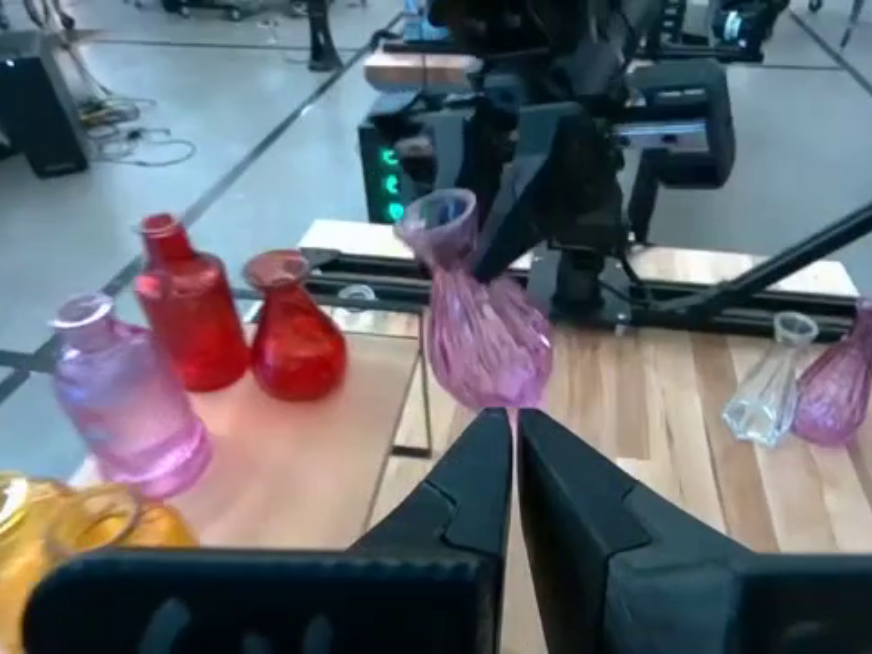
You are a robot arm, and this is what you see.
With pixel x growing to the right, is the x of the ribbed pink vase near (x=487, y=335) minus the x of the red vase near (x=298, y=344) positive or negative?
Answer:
positive
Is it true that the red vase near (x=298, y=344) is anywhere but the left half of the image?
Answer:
no
